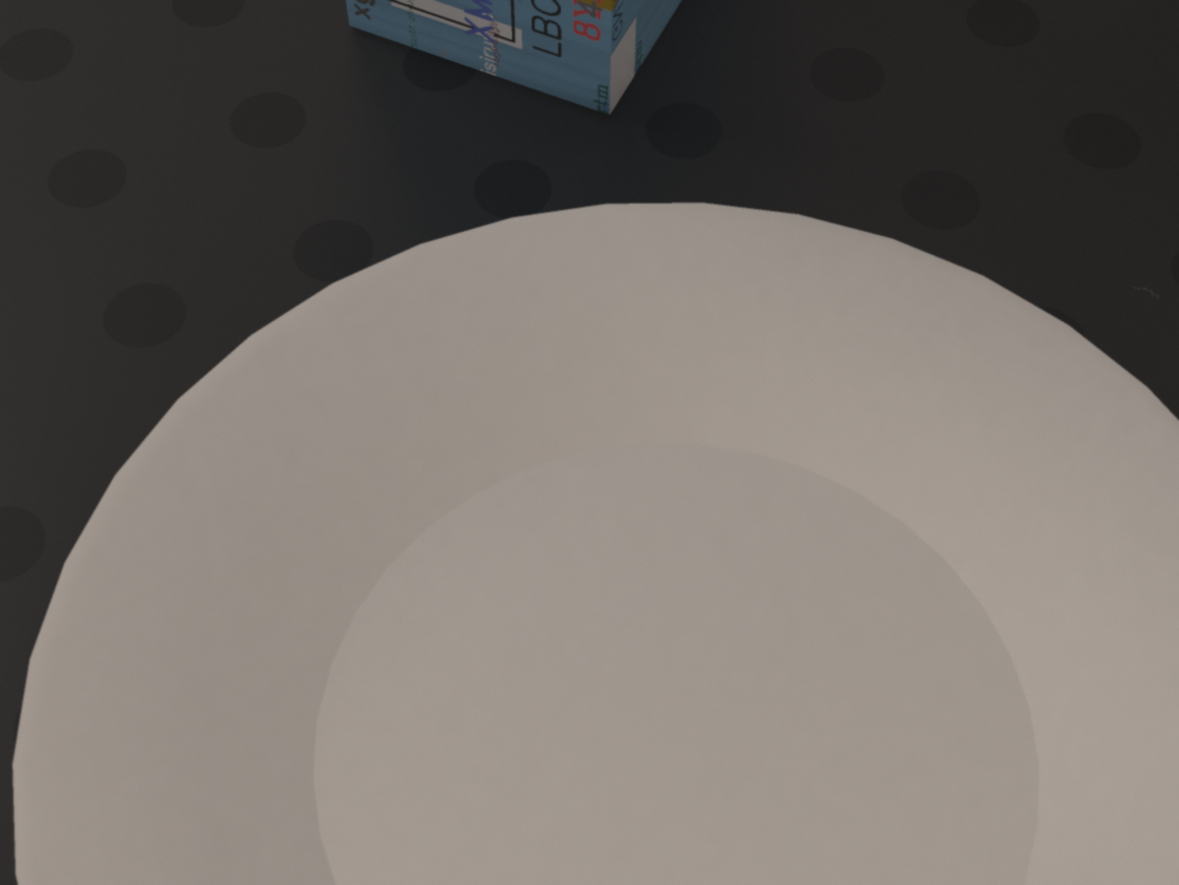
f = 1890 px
camera depth of the point at (658, 223): 37.5 cm.
measured depth of the point at (1046, 578): 34.3 cm.
camera-nearest of the point at (231, 780) and the point at (98, 225): The point at (231, 780).
farther from viewpoint the point at (750, 15) vs the point at (84, 743): The point at (750, 15).
the point at (648, 757) observed depth: 32.8 cm.
